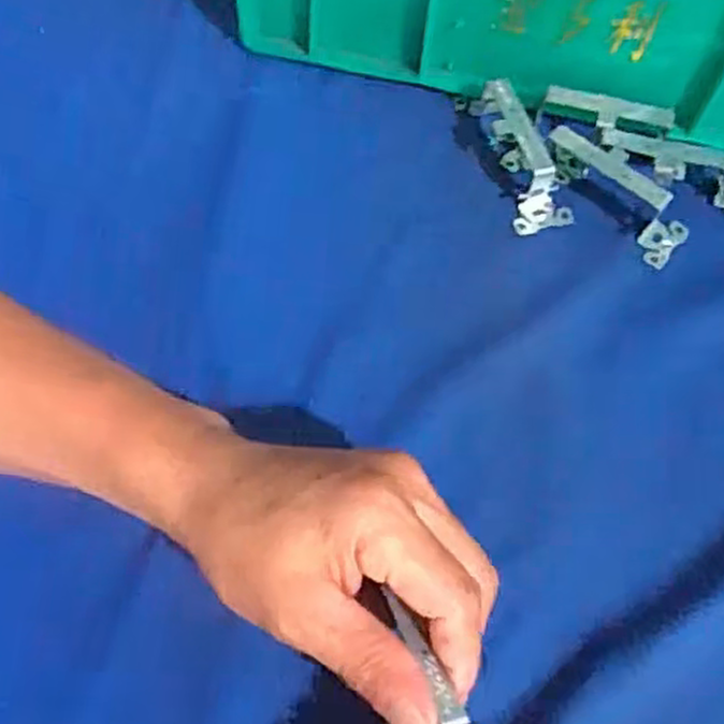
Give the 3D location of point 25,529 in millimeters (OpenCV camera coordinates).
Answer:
(-166, 81, 389)

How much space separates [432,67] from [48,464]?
1.021 ft

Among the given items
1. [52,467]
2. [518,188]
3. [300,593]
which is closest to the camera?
[300,593]

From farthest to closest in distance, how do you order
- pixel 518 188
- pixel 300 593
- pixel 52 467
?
1. pixel 518 188
2. pixel 52 467
3. pixel 300 593

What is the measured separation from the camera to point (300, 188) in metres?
0.477

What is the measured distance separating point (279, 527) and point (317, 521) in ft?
0.045

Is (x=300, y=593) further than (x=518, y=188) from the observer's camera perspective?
No

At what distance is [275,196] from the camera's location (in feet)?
1.570

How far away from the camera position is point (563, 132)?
428 mm

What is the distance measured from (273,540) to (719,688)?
193 millimetres

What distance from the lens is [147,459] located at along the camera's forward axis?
1.023 feet

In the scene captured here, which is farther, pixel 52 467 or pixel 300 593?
pixel 52 467

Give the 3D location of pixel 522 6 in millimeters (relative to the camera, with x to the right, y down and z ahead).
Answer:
(84, -188, 415)

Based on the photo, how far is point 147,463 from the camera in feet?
1.022

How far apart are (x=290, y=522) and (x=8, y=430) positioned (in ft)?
0.420

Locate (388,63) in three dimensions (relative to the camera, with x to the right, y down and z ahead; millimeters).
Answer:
(15, -181, 474)

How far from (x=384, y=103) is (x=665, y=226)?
6.93 inches

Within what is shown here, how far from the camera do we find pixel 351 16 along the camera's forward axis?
451mm

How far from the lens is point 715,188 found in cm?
44.8

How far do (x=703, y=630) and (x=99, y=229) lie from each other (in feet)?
1.238

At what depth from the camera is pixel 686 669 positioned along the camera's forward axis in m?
0.333

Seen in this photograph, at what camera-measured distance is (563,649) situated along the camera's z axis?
1.108 ft
